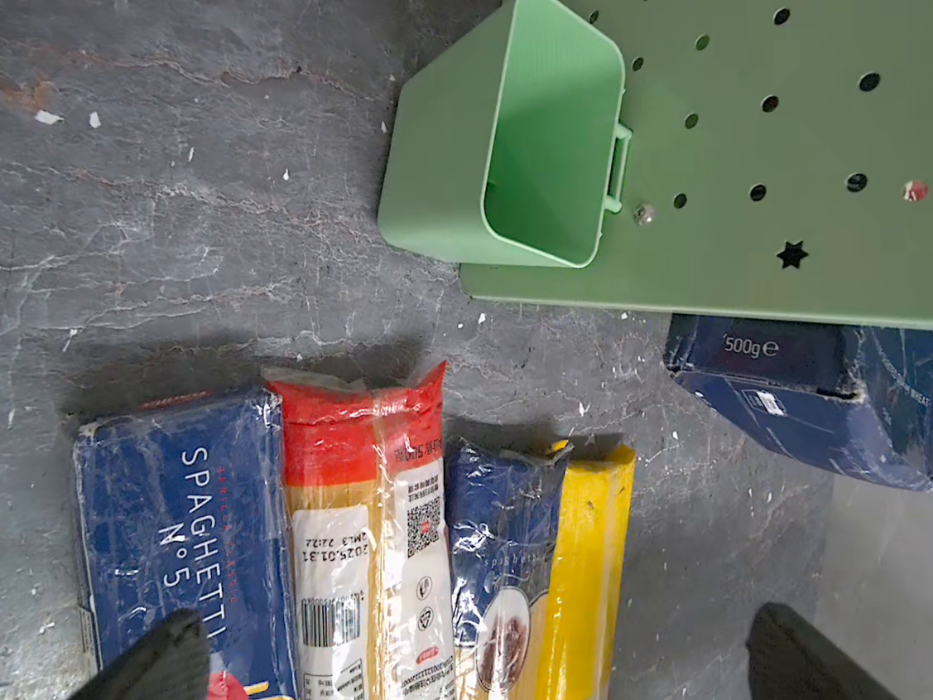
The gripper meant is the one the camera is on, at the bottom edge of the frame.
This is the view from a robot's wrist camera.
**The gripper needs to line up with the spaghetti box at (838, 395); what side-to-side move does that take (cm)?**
The TCP must translate sideways to align with the spaghetti box at (838, 395), by 11.9 cm to the right.

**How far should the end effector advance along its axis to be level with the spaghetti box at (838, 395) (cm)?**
The approach-axis offset between the TCP and the spaghetti box at (838, 395) is 9.1 cm.

